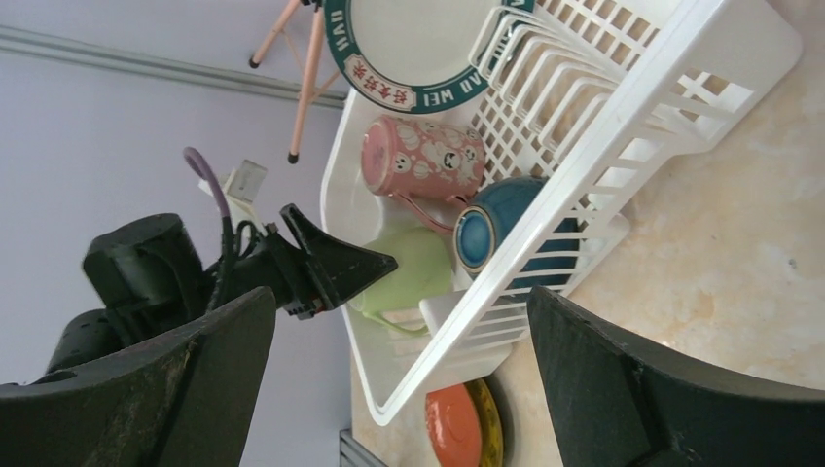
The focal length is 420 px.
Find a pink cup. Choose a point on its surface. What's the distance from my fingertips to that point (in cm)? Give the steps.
Where the fingertips would meet: at (401, 294), depth: about 14.9 cm
Pink cup: at (422, 156), depth: about 43.0 cm
Forward = object depth - fingertip depth = 43.0 - 14.9 = 28.1 cm
Right of the fingertips: about 1.4 cm
Down from the fingertips: about -10.2 cm
Distance = sqrt(forward^2 + right^2 + down^2) = sqrt(28.1^2 + 1.4^2 + (-10.2)^2) = 29.9 cm
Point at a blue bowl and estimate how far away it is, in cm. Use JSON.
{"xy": [488, 219], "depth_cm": 36.4}
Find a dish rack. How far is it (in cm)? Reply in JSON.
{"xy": [628, 78], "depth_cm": 17.9}
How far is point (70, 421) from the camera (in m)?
0.058
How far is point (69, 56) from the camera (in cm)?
71.8
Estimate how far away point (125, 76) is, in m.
0.767
